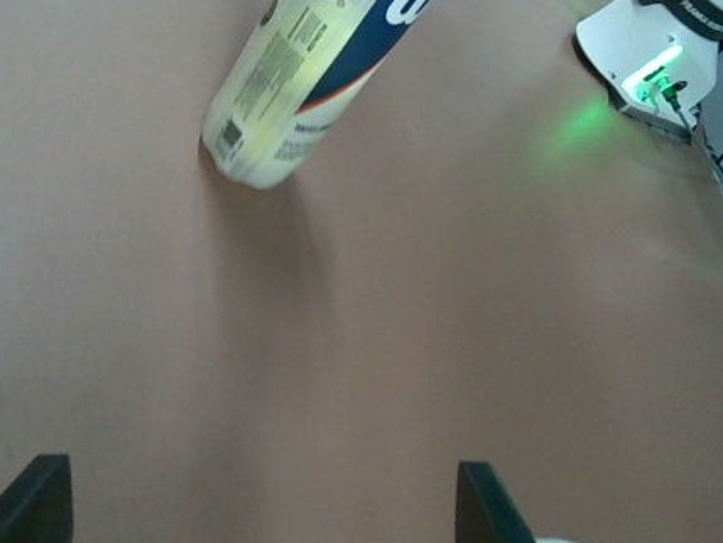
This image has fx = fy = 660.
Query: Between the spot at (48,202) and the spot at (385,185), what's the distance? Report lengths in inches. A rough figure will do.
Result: 11 inches
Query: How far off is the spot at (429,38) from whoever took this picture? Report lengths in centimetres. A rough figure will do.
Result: 70 centimetres
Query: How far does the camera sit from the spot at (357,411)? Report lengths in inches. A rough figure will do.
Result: 16 inches
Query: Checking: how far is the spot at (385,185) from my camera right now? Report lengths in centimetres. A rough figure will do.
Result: 54 centimetres
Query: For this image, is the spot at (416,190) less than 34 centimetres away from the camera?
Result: No
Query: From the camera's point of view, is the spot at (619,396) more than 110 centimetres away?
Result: No
